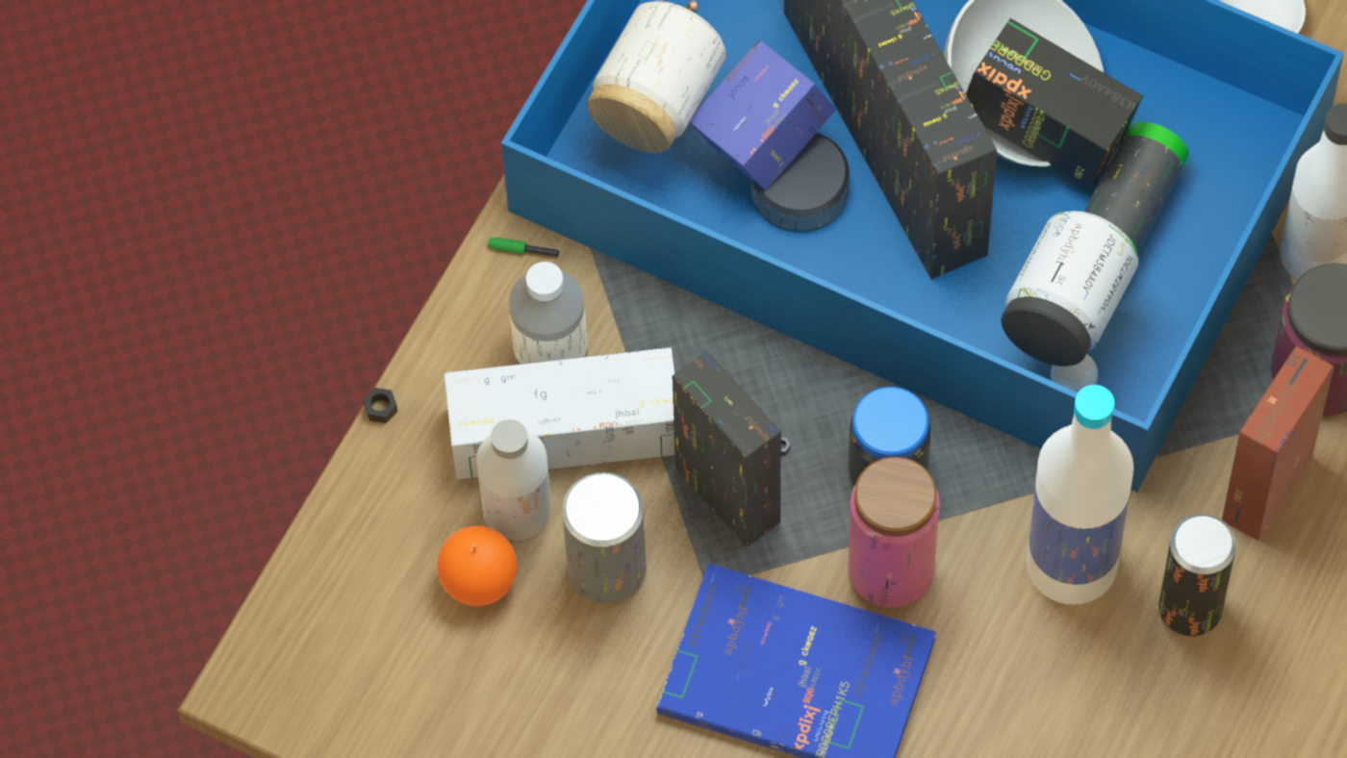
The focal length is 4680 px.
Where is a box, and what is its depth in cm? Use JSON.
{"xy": [1277, 442], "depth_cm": 376.0}
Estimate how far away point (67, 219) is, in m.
4.877
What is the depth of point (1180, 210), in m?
4.047
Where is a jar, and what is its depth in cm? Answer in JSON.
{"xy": [655, 76], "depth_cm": 394.5}
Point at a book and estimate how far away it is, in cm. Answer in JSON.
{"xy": [794, 669], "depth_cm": 384.5}
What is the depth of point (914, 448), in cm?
385.1
